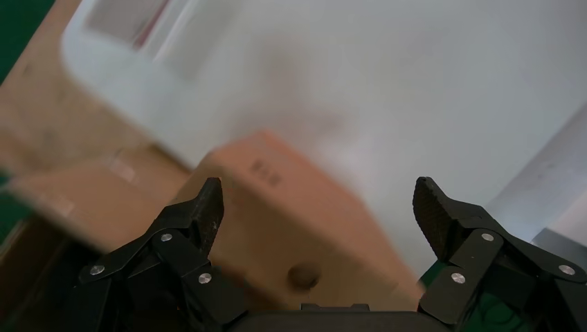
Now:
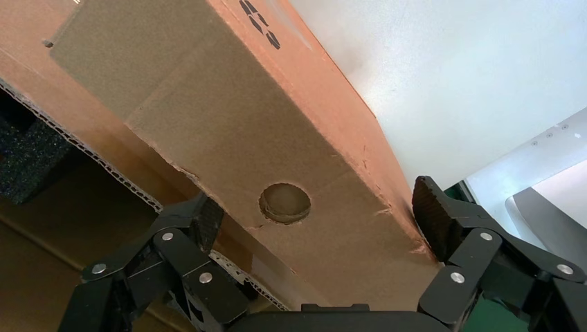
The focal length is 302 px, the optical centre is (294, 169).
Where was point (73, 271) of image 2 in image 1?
out of view
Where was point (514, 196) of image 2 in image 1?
[534, 240]
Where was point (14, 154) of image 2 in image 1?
hidden
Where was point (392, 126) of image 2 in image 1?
[379, 207]
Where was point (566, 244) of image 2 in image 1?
out of view
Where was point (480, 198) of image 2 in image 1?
hidden
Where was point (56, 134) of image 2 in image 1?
hidden
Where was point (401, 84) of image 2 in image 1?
[375, 173]
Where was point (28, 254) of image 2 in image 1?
out of view
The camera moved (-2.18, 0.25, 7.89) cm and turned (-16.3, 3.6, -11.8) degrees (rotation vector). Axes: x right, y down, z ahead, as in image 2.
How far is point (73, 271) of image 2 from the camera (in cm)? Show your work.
Same point in image 1: out of view, so can't triangulate
Depth by eye ≈ 36.6 cm
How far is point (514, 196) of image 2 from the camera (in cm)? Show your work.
Same point in image 1: (534, 240)
Lens distortion: small
With the camera's turn undone = (534, 240) rotated by (16.3, -3.6, 11.8) degrees = (486, 194)
Disparity in x = 486 − 514 = -28 px
Pixels from centre = 486 − 294 = 192 px
Depth = (focal length × move right − pixels from centre × move ahead) / disparity = (302 × (-2.18) − 192 × 7.89) / (-28) = (-658.36 − 1514.88) / (-28) = -2173.24 / (-28) = 77.6 cm
